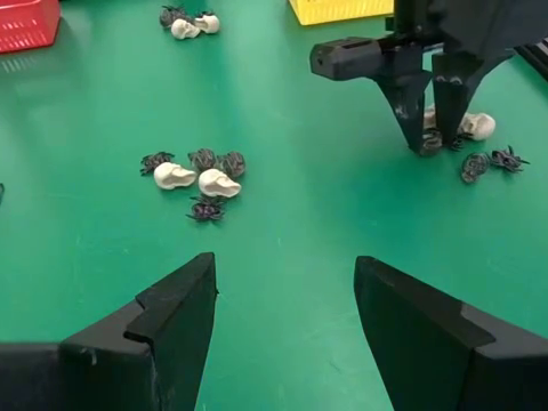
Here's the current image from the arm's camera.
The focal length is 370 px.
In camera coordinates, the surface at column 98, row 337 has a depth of 0.06 metres.
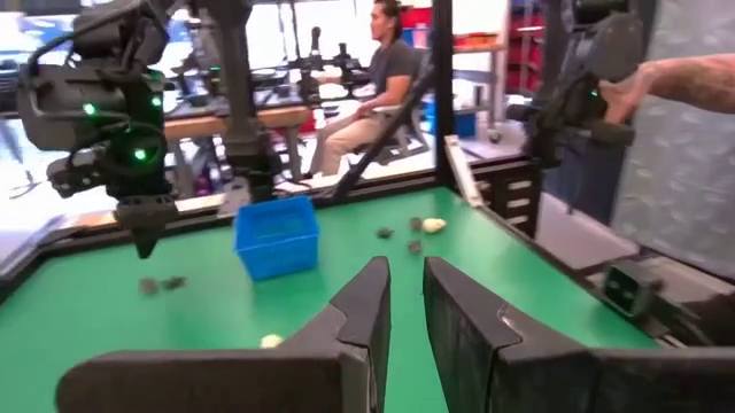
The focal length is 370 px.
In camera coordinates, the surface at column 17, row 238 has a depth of 2.43 metres.
